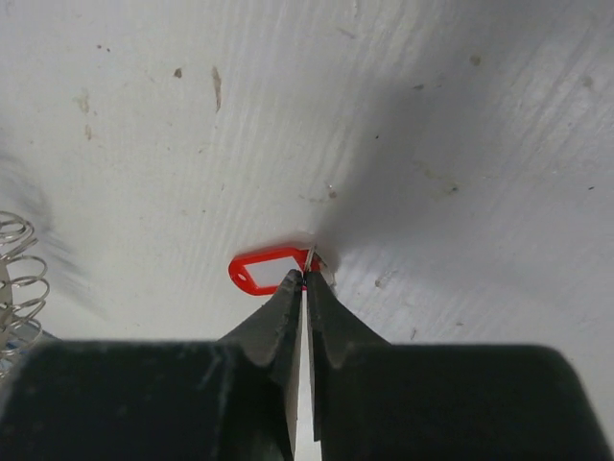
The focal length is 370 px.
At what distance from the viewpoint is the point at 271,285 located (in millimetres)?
175

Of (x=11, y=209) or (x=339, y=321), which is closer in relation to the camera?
(x=339, y=321)

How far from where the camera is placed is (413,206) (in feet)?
0.434

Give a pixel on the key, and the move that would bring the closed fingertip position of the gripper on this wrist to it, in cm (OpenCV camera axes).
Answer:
(261, 270), offset (-2.0, -0.1, 2.3)

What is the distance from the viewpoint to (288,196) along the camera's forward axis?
0.486ft

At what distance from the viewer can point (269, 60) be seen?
12.4 cm

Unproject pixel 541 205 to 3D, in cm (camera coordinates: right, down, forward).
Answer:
(7.4, -0.9, 11.7)

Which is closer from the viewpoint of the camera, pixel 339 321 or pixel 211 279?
pixel 339 321

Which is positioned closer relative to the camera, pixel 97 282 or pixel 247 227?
pixel 247 227

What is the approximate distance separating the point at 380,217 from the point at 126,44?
0.115 meters

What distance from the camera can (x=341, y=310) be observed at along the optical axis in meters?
0.100

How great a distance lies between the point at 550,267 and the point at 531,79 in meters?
0.063

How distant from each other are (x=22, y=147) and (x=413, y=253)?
196 millimetres

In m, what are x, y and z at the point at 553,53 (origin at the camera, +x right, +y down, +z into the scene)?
(0.065, -0.047, 0.098)

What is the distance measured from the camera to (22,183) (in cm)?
20.1

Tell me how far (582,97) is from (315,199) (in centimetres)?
8.8

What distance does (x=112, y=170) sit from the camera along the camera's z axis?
173 mm

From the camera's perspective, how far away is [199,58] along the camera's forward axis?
0.131 meters
